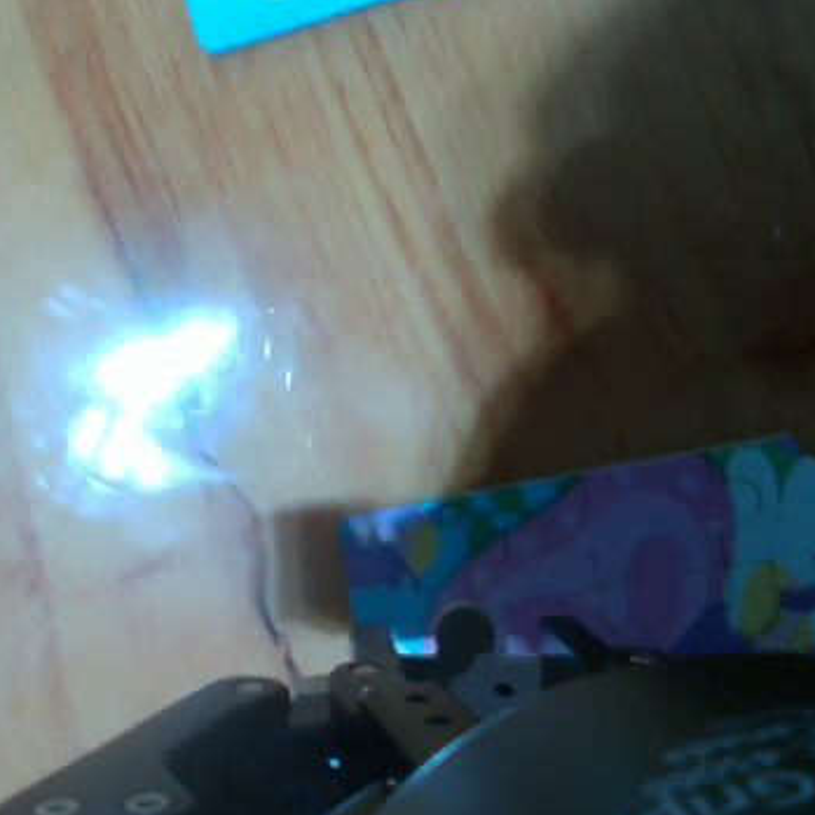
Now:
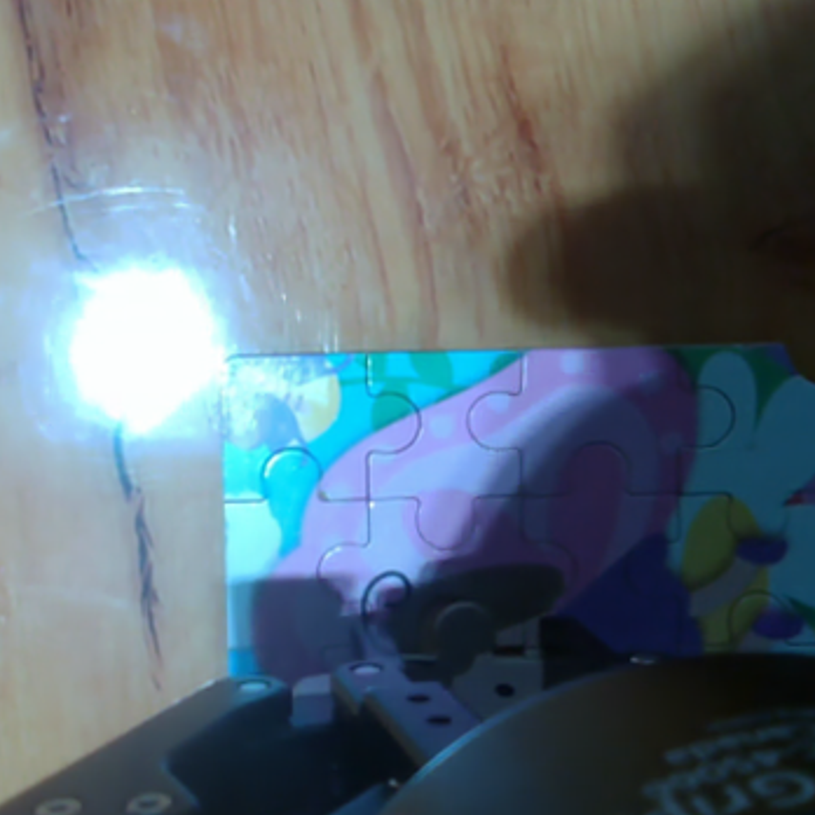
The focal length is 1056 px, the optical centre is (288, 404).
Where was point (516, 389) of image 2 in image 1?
[582, 505]
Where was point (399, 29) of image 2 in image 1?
[435, 236]
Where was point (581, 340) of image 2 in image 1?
[624, 458]
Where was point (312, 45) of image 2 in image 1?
[368, 261]
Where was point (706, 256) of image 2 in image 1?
[714, 373]
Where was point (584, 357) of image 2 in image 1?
[631, 471]
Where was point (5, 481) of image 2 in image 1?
[177, 649]
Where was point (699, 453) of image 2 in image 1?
[737, 532]
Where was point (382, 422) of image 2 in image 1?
[476, 550]
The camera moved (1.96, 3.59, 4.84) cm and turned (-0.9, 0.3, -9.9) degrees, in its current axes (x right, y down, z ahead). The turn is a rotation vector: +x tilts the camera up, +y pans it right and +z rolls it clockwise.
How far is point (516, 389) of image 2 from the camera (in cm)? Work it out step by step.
In image 1: (582, 505)
Lens distortion: small
With the camera's turn undone = (582, 505) rotated by (0.9, -0.3, 9.9) degrees = (555, 537)
Parallax in y = 537 - 389 = 148 px
Pixels from centre = 537 - 404 = 133 px
Depth = (focal length · move down - pixels from centre · move ahead) / parallax = (1056 · 3.59 - 133 · 4.84) / 148 = (3791.04 - 643.72) / 148 = 3147.32 / 148 = 21.3 cm
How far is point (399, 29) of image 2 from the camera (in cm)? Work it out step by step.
In image 1: (435, 236)
Lens distortion: small
With the camera's turn undone = (435, 236) rotated by (0.9, -0.3, 9.9) degrees = (458, 247)
Parallax in y = 247 - 29 = 218 px
Pixels from centre = 247 - 404 = -157 px
Depth = (focal length · move down - pixels from centre · move ahead) / parallax = (1056 · 3.59 - (-157) · 4.84) / 218 = (3791.04 - (-759.88)) / 218 = 4550.92 / 218 = 20.9 cm
